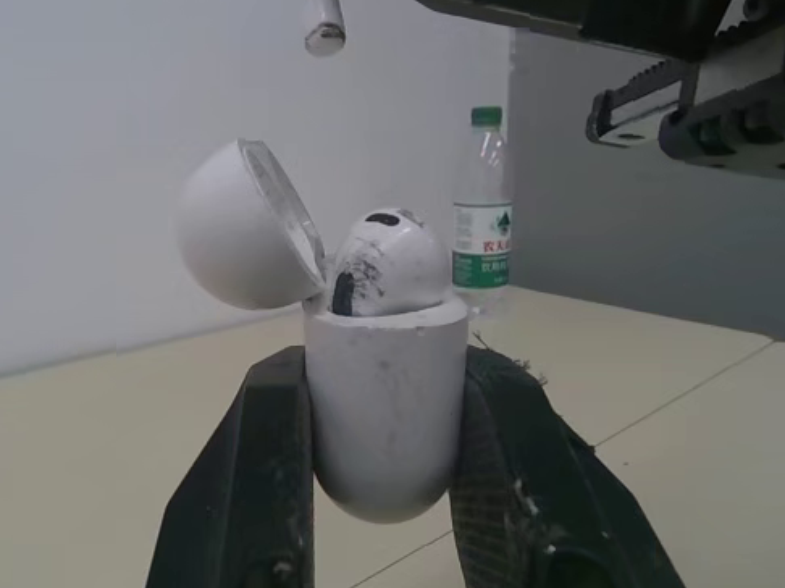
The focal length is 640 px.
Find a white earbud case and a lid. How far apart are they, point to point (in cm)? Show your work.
White earbud case: pixel (385, 409), depth ≈ 7.5 cm
Lid: pixel (247, 226), depth ≈ 7.4 cm
Difference across the image ≈ 2.7 cm
Depth difference = 7.5 − 7.4 = 0.1 cm
Distance = √(difference across the image² + depth difference²) = √(2.7² + 0.1²) = 2.7 cm
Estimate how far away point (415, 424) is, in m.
0.08
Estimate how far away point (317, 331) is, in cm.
7.8
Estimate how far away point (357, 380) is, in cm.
7.5
